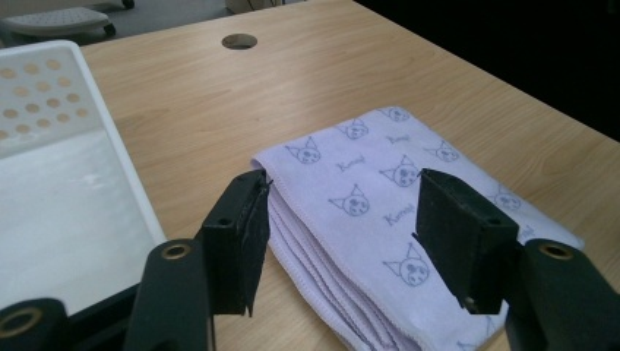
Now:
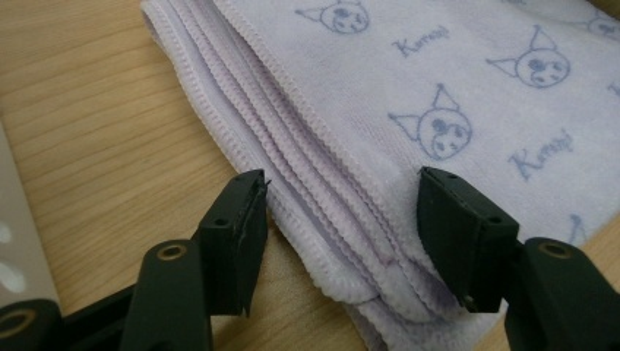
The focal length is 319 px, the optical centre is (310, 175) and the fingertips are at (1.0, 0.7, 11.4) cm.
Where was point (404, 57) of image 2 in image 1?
[390, 226]
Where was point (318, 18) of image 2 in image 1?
[341, 206]
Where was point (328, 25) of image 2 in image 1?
[347, 211]
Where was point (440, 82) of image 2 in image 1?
[410, 241]
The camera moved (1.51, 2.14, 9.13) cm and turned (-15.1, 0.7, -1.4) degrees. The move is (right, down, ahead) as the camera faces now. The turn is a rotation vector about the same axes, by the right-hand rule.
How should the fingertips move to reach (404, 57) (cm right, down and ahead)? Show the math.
Same point in image 1: (390, 226)
Lens distortion: small
Without the rotation = (390, 226) rotated by (15.1, -0.7, 1.4) degrees = (385, 143)
Parallax in y = 143 - 57 = 86 px
Pixels from centre = 143 - 175 = -32 px
Depth = (focal length · move down - pixels from centre · move ahead) / parallax = (319 · 2.14 - (-32) · 9.13) / 86 = (682.66 - (-292.16)) / 86 = 974.82 / 86 = 11.3 cm
Right of the camera = (x - centre x) · depth / focal length = (404 - 310) · 11.3 / 319 = 3.3 cm
Down from the camera = (y - centre y) · depth / focal length = (57 - 175) · 11.3 / 319 = -4.2 cm
From the fingertips = (right, down, depth) - fingertips = (3.3, -4.2, 11.3) - (1.0, 0.7, 11.4) = (2.3, -4.9, -0.1) cm
If I closed now, would that point be between the fingertips? no
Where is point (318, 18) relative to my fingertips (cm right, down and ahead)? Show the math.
Same point in image 1: (341, 206)
Lens distortion: small
Without the rotation = (341, 206) rotated by (15.1, -0.7, 1.4) degrees = (338, 122)
Parallax in y = 122 - 18 = 104 px
Pixels from centre = 122 - 175 = -53 px
Depth = (focal length · move down - pixels from centre · move ahead) / parallax = (319 · 2.14 - (-53) · 9.13) / 104 = (682.66 - (-483.89)) / 104 = 1166.55 / 104 = 11.2 cm
Right of the camera = (x - centre x) · depth / focal length = (318 - 310) · 11.2 / 319 = 0.3 cm
Down from the camera = (y - centre y) · depth / focal length = (18 - 175) · 11.2 / 319 = -5.5 cm
From the fingertips = (right, down, depth) - fingertips = (0.3, -5.5, 11.2) - (1.0, 0.7, 11.4) = (-0.7, -6.2, -0.2) cm
If I closed now, would that point be between the fingertips? no
